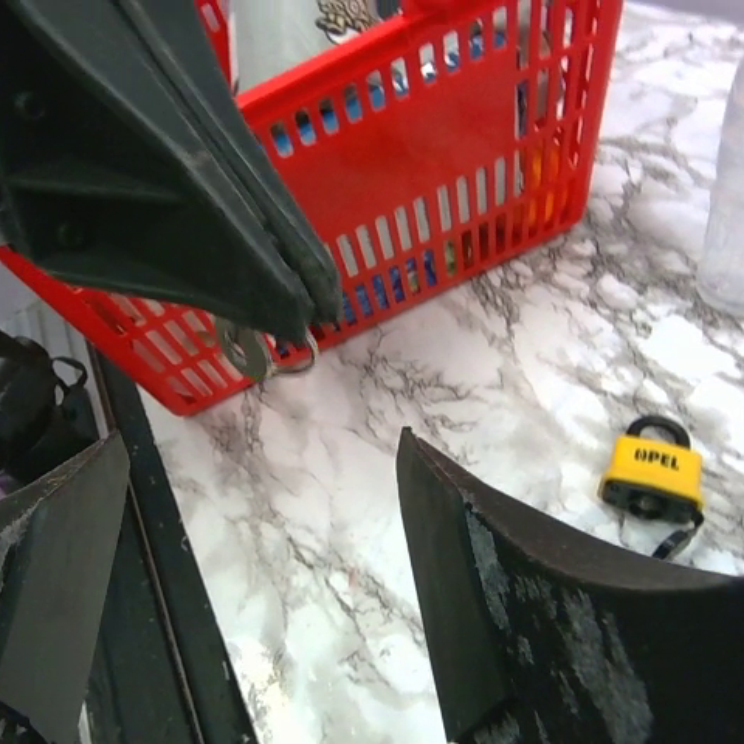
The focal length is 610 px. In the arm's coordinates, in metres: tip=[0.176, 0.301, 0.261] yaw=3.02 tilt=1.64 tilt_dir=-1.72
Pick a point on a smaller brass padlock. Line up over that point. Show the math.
Smaller brass padlock: at (650, 481)
Where the gripper would land: (426, 723)
Offset right in the image ~ 0.144 m
Offset up in the image ~ 0.095 m
Image right, in the arm's axes = (cos(yaw), sin(yaw)) = (cos(3.02), sin(3.02)) = (-0.993, 0.121)
Image up, in the arm's axes = (-sin(yaw), cos(yaw)) = (-0.121, -0.993)
Move = offset right * image right + offset up * image up = 0.144 * (-0.993, 0.121) + 0.095 * (-0.121, -0.993) = (-0.154, -0.077) m
Target = tip + move = (0.176, 0.301) + (-0.154, -0.077) = (0.022, 0.224) m
Length of the move = sqrt((-0.154)**2 + (-0.077)**2) = 0.172 m
Lined up before the move (within 0.02 m)? 0.172 >= 0.02, so no
